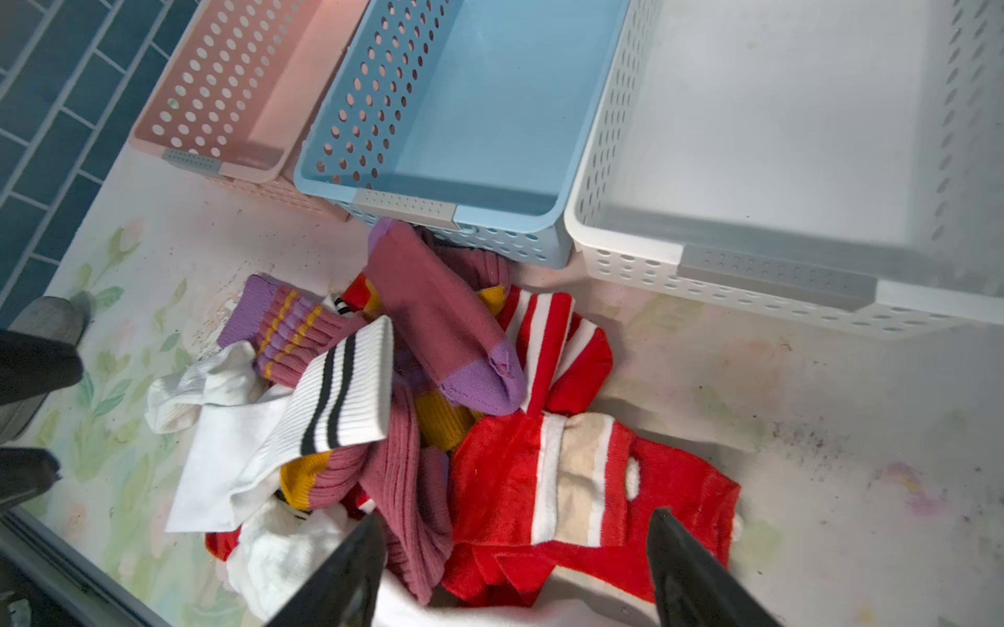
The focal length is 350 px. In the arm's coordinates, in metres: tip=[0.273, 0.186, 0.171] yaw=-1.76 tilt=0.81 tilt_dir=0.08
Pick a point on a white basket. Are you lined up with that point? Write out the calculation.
White basket: at (789, 179)
Where the gripper would land if lowered straight down: (566, 480)
Gap right in the image ~ 0.165 m
Gap up in the image ~ 0.190 m
Image right, in the arm's axes = (cos(yaw), sin(yaw)) = (cos(-1.76), sin(-1.76)) = (-0.188, -0.982)
Image up, in the arm's axes = (-sin(yaw), cos(yaw)) = (0.982, -0.188)
Move = gap right * image right + gap up * image up = 0.165 * (-0.188, -0.982) + 0.190 * (0.982, -0.188) = (0.156, -0.198) m
New position = tip + move = (0.273, 0.186) + (0.156, -0.198) = (0.429, -0.012) m
Distance to move = sqrt(0.156**2 + (-0.198)**2) = 0.252 m
Lined up (within 0.02 m)? 0.252 >= 0.02, so no
